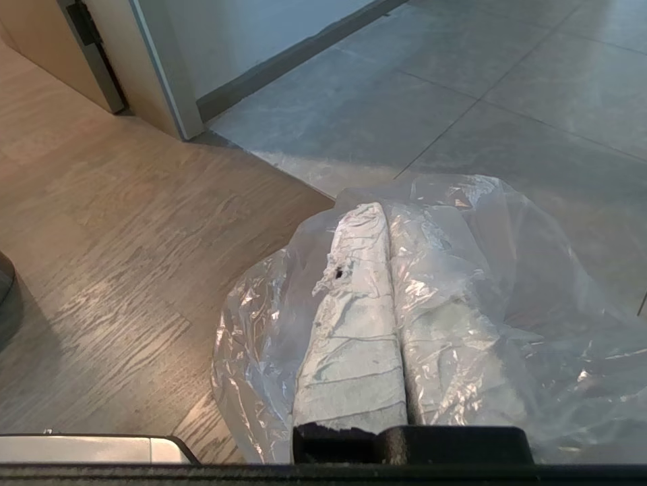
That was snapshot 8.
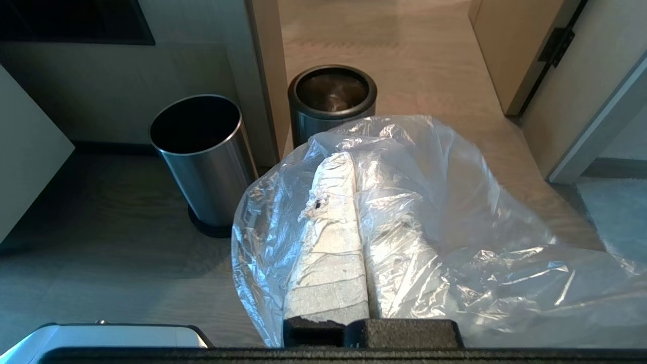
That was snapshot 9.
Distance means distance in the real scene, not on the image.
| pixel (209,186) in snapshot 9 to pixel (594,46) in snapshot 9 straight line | 1.00 m |
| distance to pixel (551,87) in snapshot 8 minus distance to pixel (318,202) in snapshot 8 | 0.30 m |
